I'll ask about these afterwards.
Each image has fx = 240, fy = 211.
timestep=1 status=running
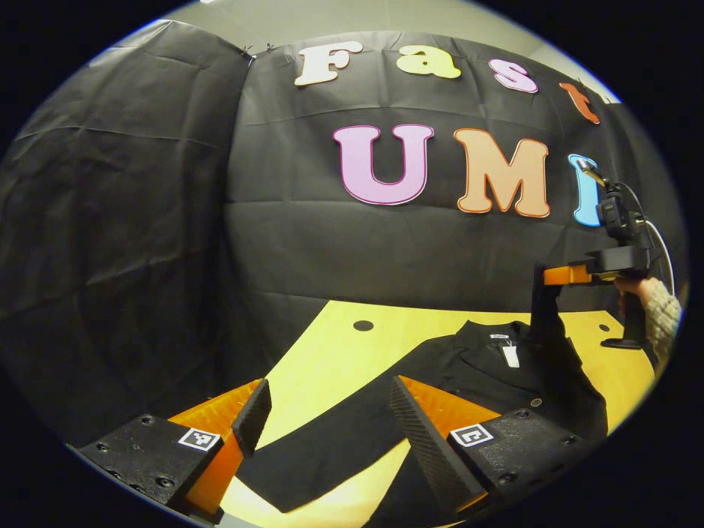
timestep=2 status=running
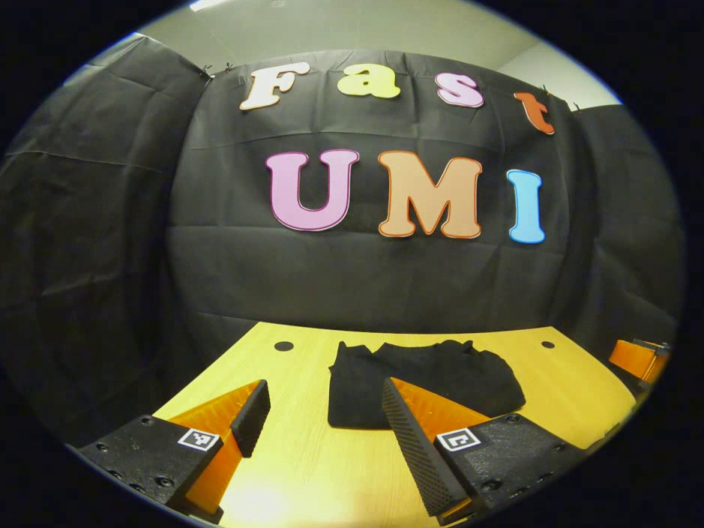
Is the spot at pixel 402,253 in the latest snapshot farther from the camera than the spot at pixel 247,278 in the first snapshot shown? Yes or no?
no
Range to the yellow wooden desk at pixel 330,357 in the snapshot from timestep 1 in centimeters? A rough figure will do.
44 cm
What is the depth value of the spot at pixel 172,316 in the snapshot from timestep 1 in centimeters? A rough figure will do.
52 cm
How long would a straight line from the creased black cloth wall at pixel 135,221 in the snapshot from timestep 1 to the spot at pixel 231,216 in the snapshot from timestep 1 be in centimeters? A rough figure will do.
41 cm
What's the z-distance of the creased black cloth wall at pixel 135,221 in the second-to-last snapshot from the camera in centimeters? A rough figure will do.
40 cm
